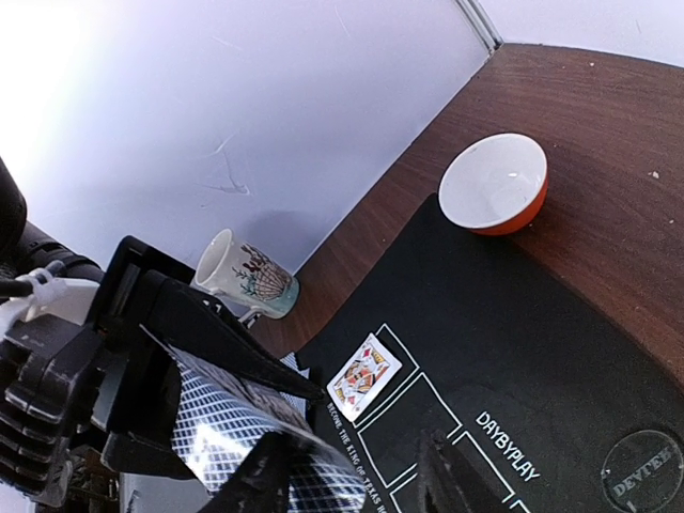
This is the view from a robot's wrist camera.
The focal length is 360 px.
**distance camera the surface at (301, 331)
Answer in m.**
0.499 m

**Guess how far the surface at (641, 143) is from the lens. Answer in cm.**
27.4 cm

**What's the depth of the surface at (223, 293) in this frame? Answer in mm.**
487 mm

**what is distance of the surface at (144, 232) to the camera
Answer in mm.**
531 mm

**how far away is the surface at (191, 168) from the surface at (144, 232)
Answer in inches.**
5.2 in

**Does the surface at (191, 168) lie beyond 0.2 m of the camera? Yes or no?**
yes

